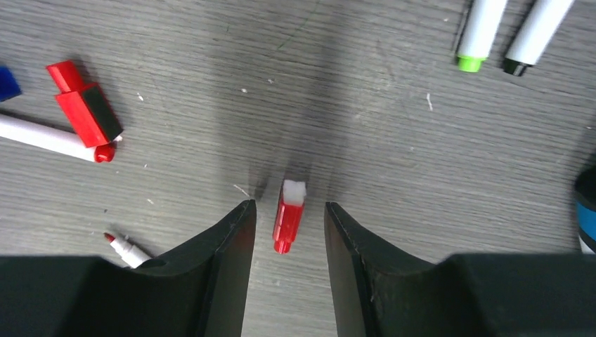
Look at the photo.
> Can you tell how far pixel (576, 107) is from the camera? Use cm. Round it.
13 centimetres
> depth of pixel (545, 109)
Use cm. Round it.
13 centimetres
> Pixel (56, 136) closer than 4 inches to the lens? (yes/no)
no
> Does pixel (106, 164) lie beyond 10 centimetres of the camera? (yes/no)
yes
